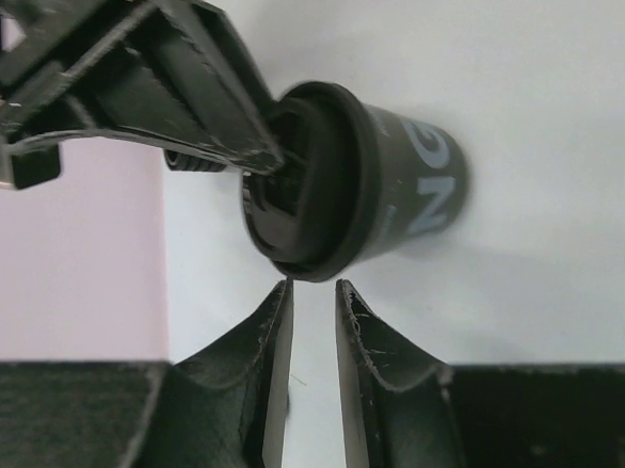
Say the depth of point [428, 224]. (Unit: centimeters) ~21.7 cm.
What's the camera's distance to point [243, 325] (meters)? ~0.098 m.
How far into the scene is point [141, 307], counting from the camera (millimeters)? ~718 mm.
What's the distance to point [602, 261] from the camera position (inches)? ~7.0 in.
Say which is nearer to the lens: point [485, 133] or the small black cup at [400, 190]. The small black cup at [400, 190].
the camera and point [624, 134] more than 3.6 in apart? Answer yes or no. Yes.
